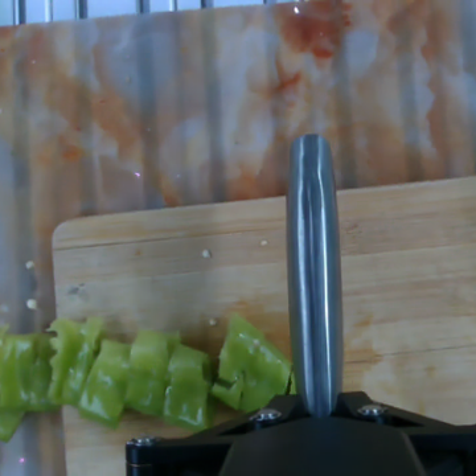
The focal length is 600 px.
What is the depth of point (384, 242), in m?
0.344
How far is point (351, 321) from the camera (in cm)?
34.0
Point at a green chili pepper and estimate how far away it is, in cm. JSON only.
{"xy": [103, 394], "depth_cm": 32.1}
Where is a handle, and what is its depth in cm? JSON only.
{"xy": [312, 302], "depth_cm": 14.9}
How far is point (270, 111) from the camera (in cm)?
37.0
